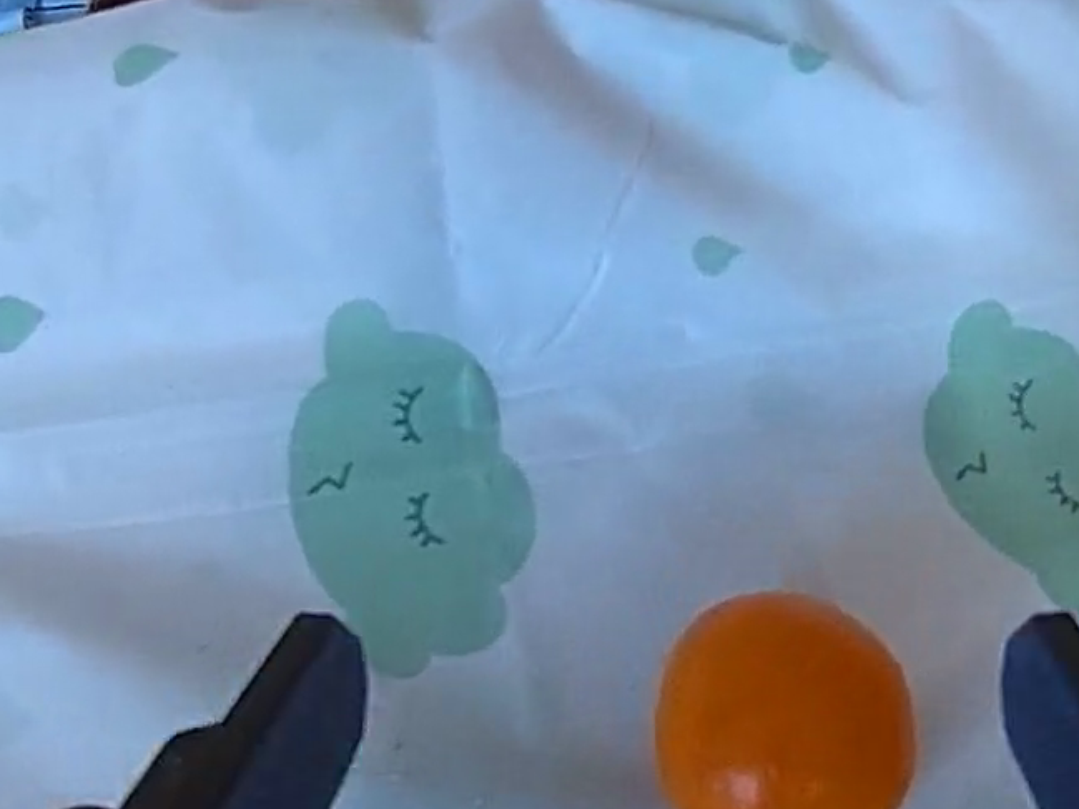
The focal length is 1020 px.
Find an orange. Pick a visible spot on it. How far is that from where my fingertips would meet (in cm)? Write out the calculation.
Where the fingertips would meet: at (678, 627), depth ≈ 13.1 cm
Orange: at (787, 706), depth ≈ 12.5 cm
Forward = object depth - fingertip depth = 12.5 - 13.1 = -0.6 cm
Right of the fingertips ≈ 1.4 cm
Down from the fingertips ≈ 0.9 cm
Distance = √(forward² + right² + down²) = √((-0.6)² + 1.4² + 0.9²) = 1.8 cm
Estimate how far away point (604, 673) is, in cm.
15.7
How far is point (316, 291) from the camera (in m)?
0.184
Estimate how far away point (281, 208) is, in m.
0.183
